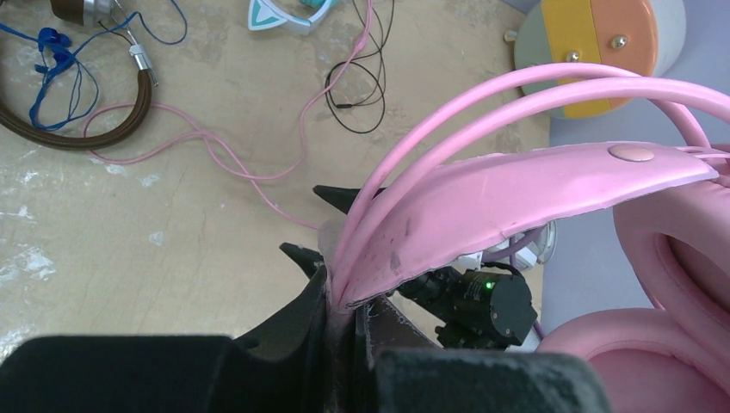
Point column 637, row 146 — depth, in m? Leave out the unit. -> 0.096
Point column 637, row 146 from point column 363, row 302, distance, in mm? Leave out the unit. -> 83
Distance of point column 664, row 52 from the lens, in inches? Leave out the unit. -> 23.9
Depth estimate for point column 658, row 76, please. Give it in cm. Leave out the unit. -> 64.8
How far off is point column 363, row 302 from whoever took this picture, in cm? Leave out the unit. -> 9.8
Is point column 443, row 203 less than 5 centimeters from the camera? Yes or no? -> No.
